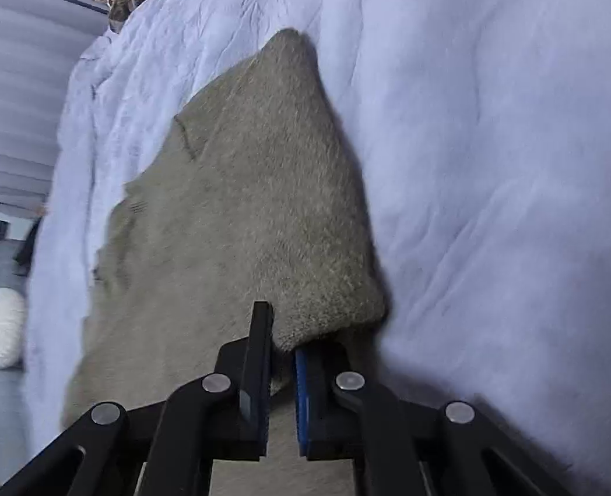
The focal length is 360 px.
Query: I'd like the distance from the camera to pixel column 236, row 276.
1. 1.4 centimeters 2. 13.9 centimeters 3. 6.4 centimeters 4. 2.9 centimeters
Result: 2
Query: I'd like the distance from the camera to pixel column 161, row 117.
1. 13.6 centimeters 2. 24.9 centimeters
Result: 2
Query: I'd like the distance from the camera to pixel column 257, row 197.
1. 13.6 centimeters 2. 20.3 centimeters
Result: 1
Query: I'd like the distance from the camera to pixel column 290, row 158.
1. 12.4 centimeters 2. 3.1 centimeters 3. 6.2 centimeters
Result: 1
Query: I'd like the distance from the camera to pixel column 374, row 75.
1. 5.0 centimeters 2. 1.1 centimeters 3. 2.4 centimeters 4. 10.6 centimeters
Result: 4
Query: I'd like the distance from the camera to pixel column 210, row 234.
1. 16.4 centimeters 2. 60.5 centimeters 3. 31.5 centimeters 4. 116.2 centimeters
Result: 1
